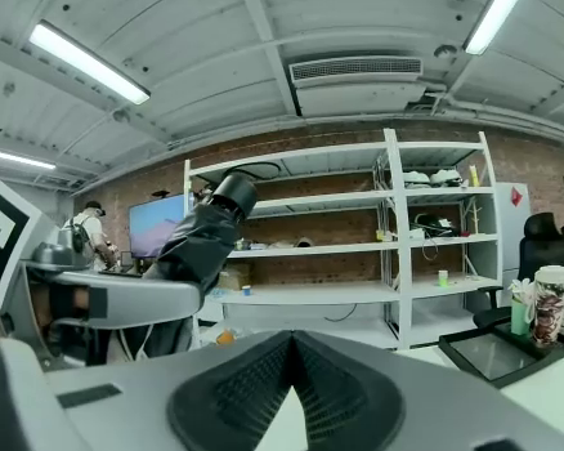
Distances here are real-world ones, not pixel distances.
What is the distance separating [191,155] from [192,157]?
58mm

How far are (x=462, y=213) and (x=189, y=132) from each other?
3889mm

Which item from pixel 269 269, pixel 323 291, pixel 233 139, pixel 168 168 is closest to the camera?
pixel 323 291

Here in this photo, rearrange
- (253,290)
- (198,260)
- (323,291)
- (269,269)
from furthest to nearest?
(269,269) > (253,290) > (323,291) > (198,260)

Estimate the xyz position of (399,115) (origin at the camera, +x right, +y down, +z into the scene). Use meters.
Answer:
(1.356, -1.323, 1.902)

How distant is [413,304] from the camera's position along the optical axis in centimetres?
177.2

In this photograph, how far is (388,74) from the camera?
1424mm

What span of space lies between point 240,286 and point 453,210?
253.7cm

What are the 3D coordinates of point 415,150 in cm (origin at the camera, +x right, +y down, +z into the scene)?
(117.0, -69.2, 145.8)

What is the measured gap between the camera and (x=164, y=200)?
223.3cm

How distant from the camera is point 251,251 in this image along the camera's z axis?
1.688m

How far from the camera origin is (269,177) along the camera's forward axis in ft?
7.360

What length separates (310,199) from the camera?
61.91 inches

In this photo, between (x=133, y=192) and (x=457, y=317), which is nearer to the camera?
(x=457, y=317)

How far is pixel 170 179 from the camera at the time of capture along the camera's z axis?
2.792 meters

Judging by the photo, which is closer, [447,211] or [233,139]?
[447,211]

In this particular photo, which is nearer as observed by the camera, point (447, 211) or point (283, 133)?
point (447, 211)

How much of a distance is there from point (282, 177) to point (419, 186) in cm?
144.5

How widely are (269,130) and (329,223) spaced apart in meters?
1.400

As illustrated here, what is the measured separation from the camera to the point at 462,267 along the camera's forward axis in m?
1.656

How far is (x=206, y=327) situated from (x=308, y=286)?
1.269 m

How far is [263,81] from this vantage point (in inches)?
77.05

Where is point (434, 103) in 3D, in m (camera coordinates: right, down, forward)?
(1.661, -1.398, 1.616)
